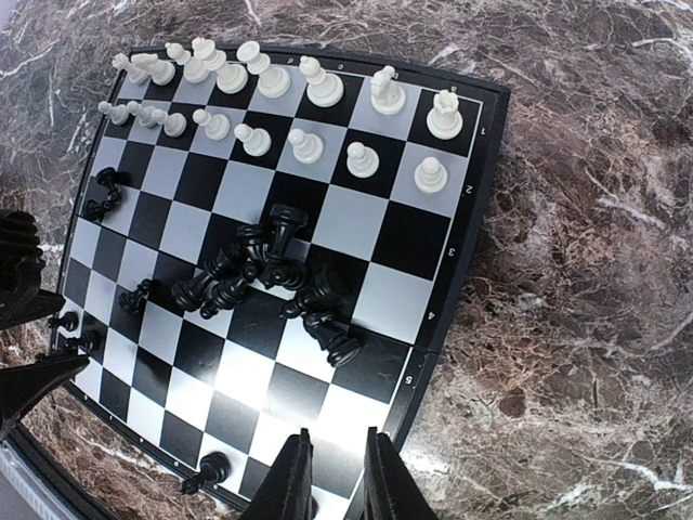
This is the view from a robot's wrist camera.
The tiny white plastic chessmen located at column 218, row 125 and the small black pawn located at column 214, row 466, which one is more close to the robot fingers?
=> The small black pawn.
Compute the distance along the gripper's forward axis from the finger tips to the board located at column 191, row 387. Measure in cm.
=> 8.8 cm.
Relative to the gripper, is the board on the left? Return a boolean.
=> True
